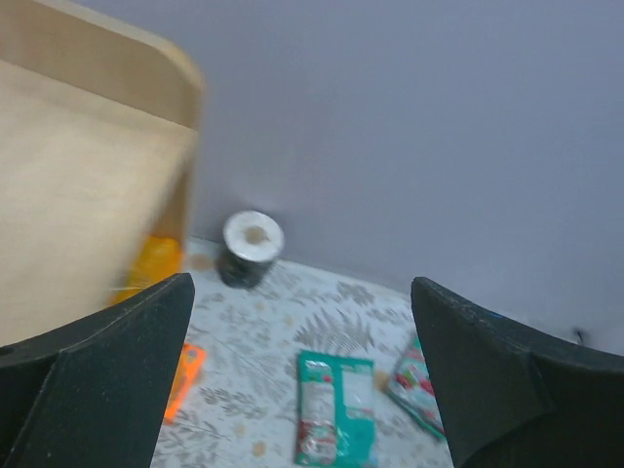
camera depth of the point at x=135, y=429 (metres):
0.10
closer to camera (the point at x=76, y=27 vs the point at x=337, y=317):
point at x=76, y=27
camera range to the point at x=99, y=331 (metres):
0.09
the point at x=427, y=53 depth value (metres):
0.44
range to the point at x=389, y=395 (metres):
0.66
the point at x=135, y=429 distance from the point at x=99, y=331 (metres):
0.03
